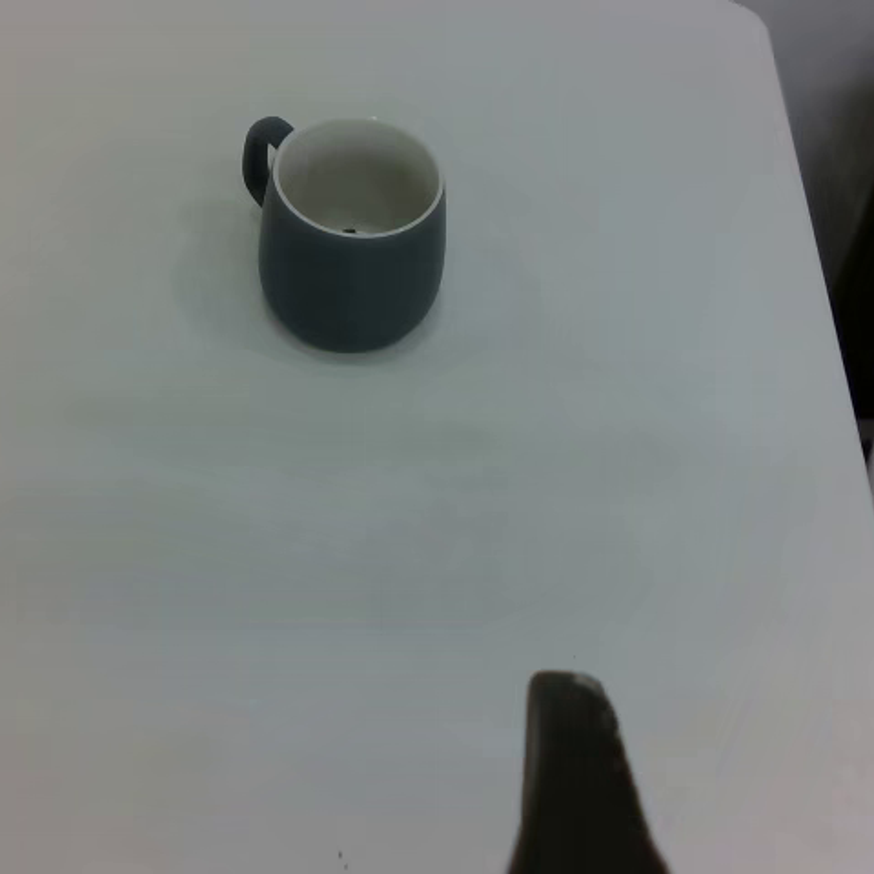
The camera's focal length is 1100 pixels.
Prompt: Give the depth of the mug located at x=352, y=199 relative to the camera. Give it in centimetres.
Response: 56.0 centimetres.

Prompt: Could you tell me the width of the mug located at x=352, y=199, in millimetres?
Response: 87 millimetres.

